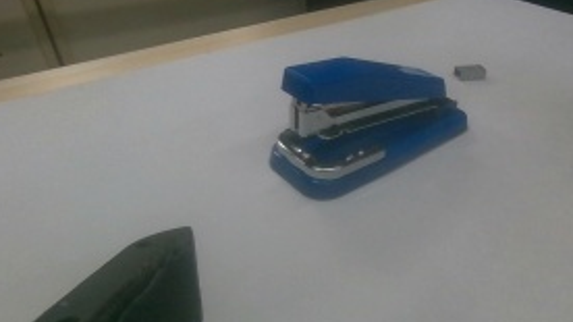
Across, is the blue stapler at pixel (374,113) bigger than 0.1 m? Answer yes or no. No
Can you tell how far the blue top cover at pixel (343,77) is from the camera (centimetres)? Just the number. 23.4
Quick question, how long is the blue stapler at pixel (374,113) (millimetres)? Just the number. 108
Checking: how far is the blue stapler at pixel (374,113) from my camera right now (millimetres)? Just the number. 268
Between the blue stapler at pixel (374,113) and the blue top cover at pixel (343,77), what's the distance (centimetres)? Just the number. 4.0
